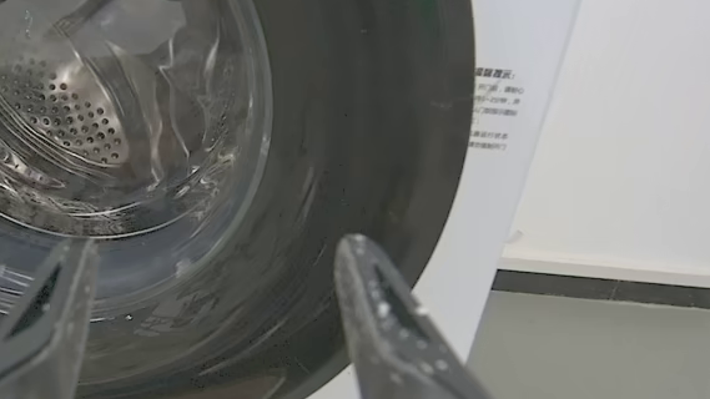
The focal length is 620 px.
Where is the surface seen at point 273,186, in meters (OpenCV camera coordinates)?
(-0.045, -0.007, 0.341)

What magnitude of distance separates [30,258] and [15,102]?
0.109 m

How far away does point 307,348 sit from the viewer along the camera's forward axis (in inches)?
14.18

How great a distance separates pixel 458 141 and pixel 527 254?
74.0 centimetres

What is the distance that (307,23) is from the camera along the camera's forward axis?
11.74 inches

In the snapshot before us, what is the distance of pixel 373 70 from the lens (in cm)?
29.9

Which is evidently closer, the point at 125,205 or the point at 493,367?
the point at 125,205

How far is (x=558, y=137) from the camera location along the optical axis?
92.2 cm

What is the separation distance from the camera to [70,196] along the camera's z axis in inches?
15.84

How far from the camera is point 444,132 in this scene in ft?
0.993

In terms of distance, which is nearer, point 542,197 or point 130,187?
point 130,187

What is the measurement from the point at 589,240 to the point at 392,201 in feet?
2.463

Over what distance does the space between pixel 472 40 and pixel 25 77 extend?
0.885 feet

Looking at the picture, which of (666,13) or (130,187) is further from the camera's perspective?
(666,13)

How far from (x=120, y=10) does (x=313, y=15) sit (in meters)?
0.130

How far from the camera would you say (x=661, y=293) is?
1.072 metres

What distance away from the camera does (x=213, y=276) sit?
36.8cm

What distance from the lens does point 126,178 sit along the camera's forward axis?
39.5cm

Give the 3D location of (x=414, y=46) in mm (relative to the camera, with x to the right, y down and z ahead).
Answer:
(25, -68, 291)

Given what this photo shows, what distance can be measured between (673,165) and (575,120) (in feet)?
0.502

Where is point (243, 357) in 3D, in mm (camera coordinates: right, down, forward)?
(-67, 96, 367)
